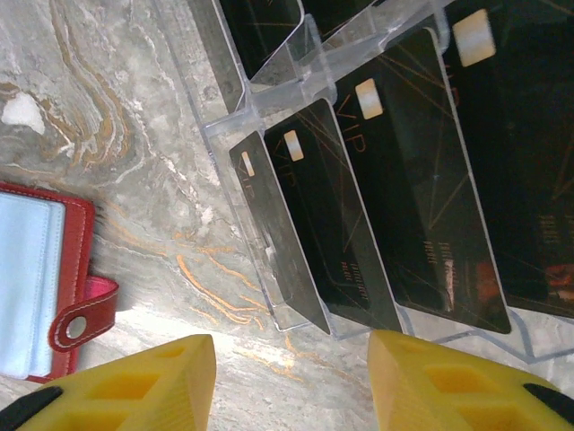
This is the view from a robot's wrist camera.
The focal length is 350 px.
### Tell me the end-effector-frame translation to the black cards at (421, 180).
right 0.038 m, up 0.038 m and forward 0.027 m

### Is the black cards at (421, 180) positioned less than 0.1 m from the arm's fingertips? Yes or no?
yes

